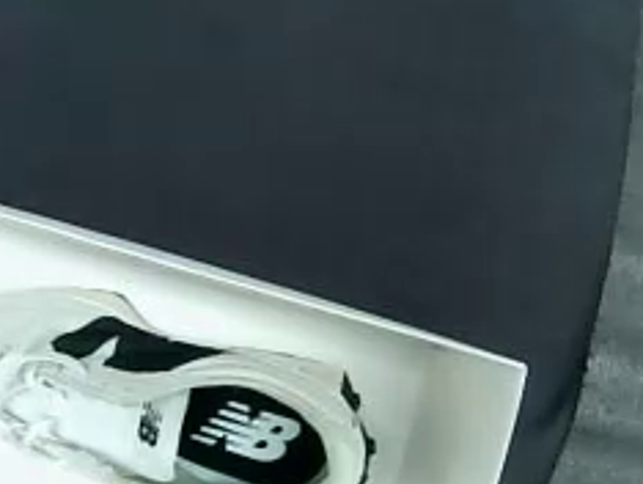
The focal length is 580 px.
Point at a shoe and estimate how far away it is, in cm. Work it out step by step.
Location: (59, 372)
Edge pixels: (115, 482), (164, 336)
Apparent size = √((164 - 115)² + (482 - 336)²) = 154 px
Actual size ≈ 8.4 cm
Distance = focal length × actual size / apparent size = 580 × 8.4 / 154 = 31.6 cm
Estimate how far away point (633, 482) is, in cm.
37.8
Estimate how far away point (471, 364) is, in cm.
29.9
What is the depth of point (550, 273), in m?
0.382
